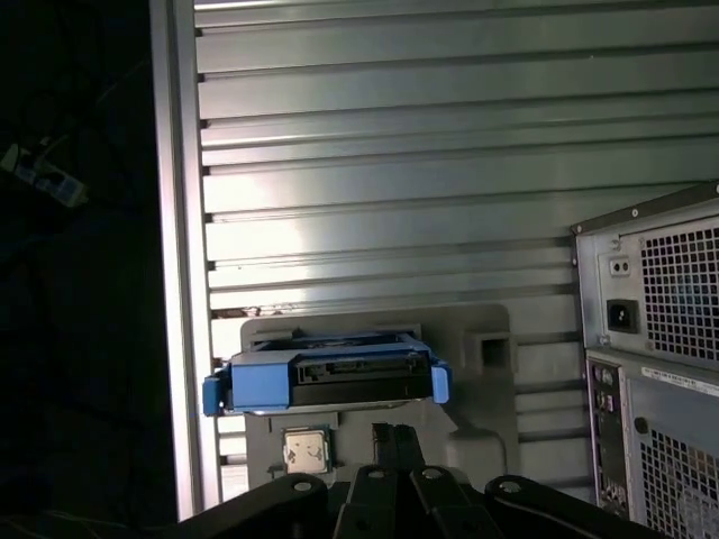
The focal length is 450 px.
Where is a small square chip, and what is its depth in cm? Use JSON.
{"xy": [306, 453], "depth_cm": 34.0}
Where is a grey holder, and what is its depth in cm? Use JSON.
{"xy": [485, 338], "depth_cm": 32.1}
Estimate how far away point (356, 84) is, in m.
0.37
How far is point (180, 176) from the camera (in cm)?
37.1
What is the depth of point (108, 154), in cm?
119.5
